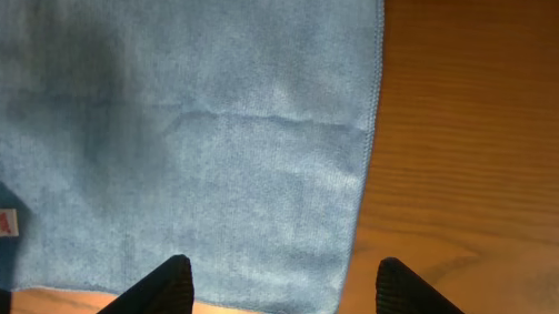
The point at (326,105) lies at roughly 24.4 centimetres from the camera.
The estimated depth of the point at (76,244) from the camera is 26.8 centimetres.
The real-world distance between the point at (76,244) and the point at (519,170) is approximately 32.4 centimetres.
